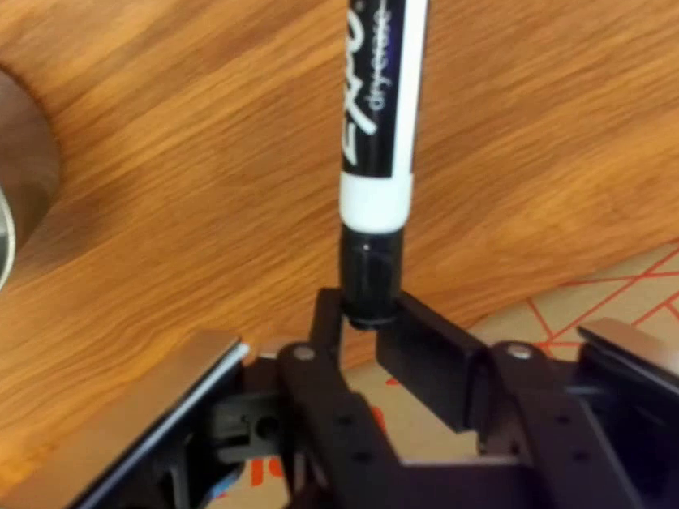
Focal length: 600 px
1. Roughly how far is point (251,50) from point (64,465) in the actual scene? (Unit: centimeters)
About 19.3 centimeters
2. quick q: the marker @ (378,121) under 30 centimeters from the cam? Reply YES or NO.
YES
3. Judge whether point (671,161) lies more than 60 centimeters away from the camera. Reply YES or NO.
NO
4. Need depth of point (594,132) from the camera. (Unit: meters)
About 0.268 meters
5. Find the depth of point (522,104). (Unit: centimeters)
About 26.0 centimeters
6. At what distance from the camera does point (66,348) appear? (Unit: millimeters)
About 306 millimeters
